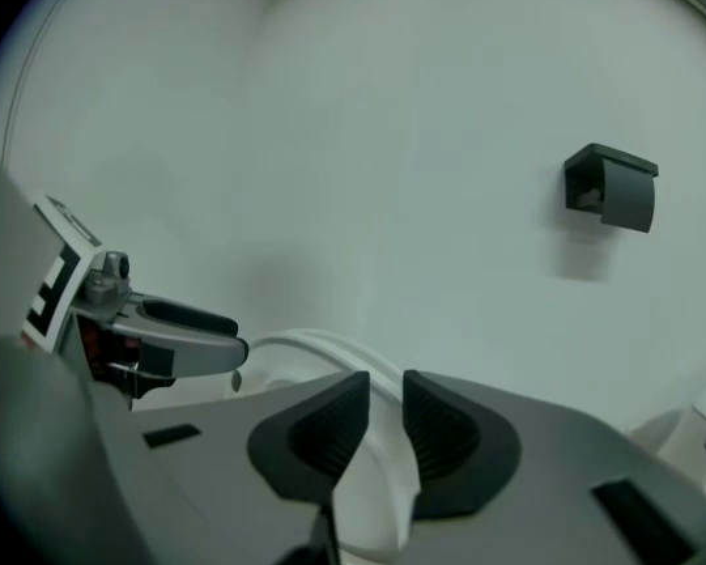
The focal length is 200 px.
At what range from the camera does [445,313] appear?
0.384 meters

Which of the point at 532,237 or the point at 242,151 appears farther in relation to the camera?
the point at 242,151

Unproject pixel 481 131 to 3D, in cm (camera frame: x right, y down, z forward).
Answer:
(24.6, -30.3, 27.6)

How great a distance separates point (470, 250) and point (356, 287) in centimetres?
26.5

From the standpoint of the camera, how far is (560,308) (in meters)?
0.267

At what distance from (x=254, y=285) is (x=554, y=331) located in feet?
2.743

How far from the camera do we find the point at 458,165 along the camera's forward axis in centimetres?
31.4

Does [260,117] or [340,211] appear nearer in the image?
[340,211]

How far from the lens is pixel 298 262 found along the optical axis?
53.3 centimetres

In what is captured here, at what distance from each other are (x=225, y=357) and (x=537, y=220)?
1.602ft

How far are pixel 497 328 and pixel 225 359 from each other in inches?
17.38

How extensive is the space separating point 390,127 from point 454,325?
18.02 inches

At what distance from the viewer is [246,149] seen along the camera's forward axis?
1.852ft

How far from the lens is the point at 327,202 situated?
46.0cm

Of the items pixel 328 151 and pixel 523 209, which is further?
pixel 328 151

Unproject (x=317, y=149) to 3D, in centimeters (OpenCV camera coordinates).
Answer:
(-10.1, -33.6, 44.6)

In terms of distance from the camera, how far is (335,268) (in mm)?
484

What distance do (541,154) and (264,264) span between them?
0.758 m

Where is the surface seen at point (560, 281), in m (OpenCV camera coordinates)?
(0.403, 0.004, 0.261)

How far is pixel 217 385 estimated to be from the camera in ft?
2.305

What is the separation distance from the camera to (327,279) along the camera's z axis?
501 mm

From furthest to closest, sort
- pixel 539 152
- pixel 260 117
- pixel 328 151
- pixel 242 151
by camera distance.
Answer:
pixel 242 151 → pixel 260 117 → pixel 328 151 → pixel 539 152

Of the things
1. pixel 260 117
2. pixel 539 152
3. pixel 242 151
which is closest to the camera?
pixel 539 152
